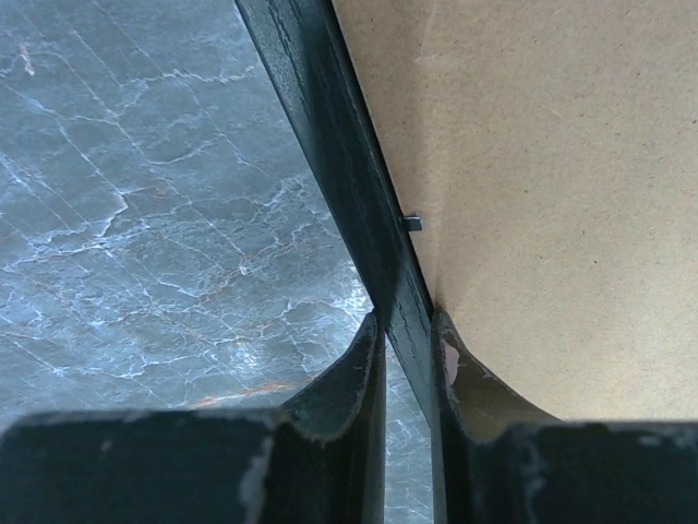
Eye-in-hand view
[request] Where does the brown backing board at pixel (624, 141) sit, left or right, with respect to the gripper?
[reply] My answer: right.
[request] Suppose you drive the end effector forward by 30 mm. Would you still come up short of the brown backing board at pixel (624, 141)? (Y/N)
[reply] N
